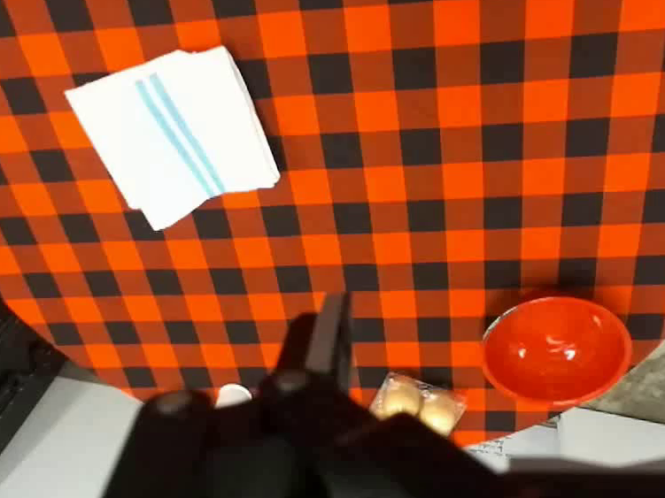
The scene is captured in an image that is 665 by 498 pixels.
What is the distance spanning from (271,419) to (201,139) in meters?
0.57

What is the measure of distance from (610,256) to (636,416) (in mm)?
1195

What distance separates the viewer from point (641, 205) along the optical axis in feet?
2.05

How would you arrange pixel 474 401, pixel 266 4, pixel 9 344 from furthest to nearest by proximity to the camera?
pixel 9 344, pixel 474 401, pixel 266 4

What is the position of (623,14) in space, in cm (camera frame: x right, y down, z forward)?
(25.0, -20.2, 53.2)

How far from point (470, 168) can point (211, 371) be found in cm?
46.0

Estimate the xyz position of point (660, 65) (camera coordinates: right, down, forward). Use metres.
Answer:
(0.291, -0.164, 0.547)

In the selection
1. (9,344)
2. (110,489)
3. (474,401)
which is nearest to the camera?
(110,489)

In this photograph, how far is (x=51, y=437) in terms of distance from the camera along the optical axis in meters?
1.79

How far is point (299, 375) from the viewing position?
0.383 ft

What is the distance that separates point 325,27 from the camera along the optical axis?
0.59m

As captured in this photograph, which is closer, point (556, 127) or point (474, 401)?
point (556, 127)

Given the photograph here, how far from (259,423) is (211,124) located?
0.56 meters

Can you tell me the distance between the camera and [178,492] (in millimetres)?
92

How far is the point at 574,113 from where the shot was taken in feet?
1.93

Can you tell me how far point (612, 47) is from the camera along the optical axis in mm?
548

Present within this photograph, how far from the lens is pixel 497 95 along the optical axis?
59.4 cm

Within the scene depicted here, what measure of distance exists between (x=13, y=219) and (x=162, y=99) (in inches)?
11.58

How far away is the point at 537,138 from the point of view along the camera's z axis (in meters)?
0.61

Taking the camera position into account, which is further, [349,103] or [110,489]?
[349,103]

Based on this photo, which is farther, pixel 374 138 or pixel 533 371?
pixel 533 371

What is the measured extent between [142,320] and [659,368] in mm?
1273

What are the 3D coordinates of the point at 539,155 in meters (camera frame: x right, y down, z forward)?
(0.203, -0.092, 0.617)
